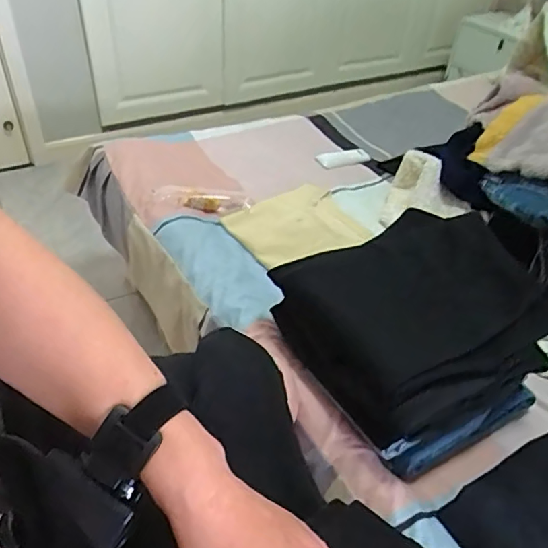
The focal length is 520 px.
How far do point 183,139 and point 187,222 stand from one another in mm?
383

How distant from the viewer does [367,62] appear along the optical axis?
7.785 ft

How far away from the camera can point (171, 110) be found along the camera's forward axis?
2.00 m

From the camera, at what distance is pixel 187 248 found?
87.9cm

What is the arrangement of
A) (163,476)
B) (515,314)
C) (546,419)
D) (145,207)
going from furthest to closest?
(145,207)
(546,419)
(515,314)
(163,476)

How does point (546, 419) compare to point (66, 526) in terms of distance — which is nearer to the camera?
point (66, 526)

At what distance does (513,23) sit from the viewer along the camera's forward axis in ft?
7.09

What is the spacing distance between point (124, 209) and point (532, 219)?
725mm

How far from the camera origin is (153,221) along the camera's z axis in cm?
93.2

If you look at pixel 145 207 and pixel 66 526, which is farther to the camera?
pixel 145 207

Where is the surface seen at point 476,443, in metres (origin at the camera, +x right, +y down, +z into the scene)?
(0.256, 0.215, 0.652)

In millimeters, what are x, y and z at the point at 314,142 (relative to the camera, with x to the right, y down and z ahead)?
(101, -333, 1311)

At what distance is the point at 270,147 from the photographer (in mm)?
1289

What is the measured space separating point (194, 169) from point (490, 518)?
89.7 cm

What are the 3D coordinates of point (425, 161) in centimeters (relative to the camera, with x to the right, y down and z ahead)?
(29.5, -22.0, 101.1)

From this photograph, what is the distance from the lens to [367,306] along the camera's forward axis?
2.073 feet

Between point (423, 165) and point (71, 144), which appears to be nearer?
point (423, 165)

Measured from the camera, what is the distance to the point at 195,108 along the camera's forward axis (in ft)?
6.59

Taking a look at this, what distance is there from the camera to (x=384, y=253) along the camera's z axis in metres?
0.70

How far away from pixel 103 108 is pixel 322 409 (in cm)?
162.7

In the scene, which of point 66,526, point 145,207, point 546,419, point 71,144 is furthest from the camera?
point 71,144

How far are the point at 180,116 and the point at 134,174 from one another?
3.457 feet

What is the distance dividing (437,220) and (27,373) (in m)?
0.58
